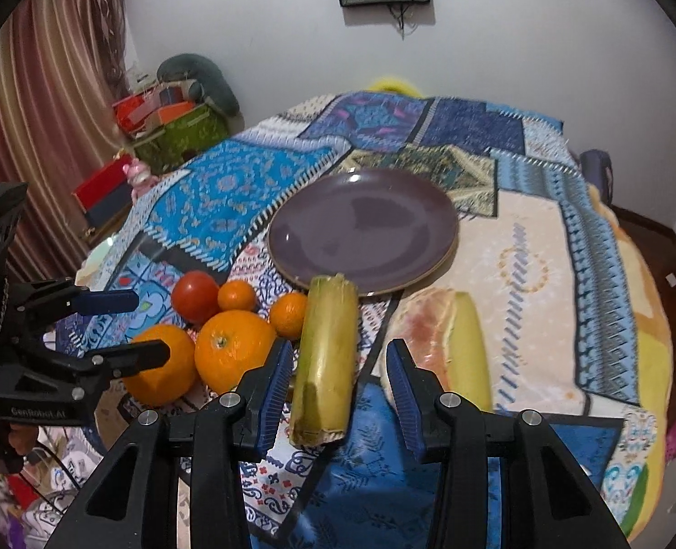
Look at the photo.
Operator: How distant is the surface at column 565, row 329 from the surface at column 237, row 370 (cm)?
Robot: 25.6 cm
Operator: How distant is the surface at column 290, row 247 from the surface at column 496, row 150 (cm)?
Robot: 38.7 cm
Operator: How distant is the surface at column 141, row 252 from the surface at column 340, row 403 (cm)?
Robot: 34.3 cm
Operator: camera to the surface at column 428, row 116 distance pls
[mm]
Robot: 496 mm
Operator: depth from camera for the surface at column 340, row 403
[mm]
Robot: 149 mm
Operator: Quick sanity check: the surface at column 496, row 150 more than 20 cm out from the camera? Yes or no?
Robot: yes
